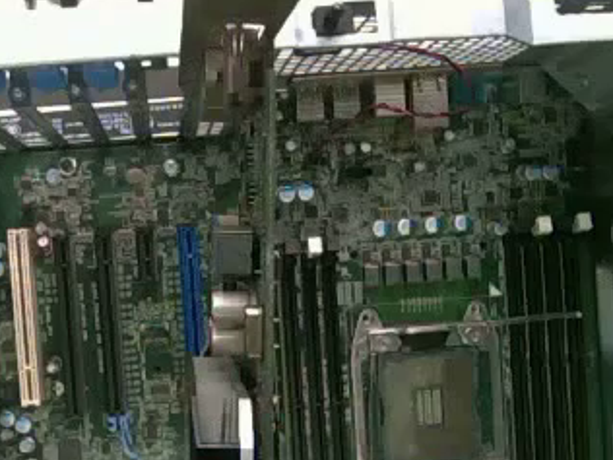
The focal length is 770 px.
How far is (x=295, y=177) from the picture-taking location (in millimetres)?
386

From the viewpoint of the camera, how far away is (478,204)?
40.1 centimetres

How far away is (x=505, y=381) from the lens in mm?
403

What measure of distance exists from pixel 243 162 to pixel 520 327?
0.163 m

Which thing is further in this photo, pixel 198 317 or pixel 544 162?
pixel 544 162

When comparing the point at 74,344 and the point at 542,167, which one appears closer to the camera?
the point at 74,344

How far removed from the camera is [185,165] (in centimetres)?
37.7

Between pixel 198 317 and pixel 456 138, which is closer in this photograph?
pixel 198 317

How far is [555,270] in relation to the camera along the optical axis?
0.406m

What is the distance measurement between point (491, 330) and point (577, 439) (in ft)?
0.242

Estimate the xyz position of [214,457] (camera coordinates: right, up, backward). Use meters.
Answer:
(-0.016, -0.039, -0.129)

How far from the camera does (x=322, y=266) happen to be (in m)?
0.387

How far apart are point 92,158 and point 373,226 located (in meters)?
0.144

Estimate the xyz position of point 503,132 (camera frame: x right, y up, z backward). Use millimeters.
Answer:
(97, 48, -405)

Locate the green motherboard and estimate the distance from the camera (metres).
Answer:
[134, 356], 0.370 metres

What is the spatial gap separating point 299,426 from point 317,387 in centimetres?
2.1

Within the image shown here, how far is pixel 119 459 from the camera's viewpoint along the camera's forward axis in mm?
366

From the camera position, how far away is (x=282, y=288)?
0.382 metres
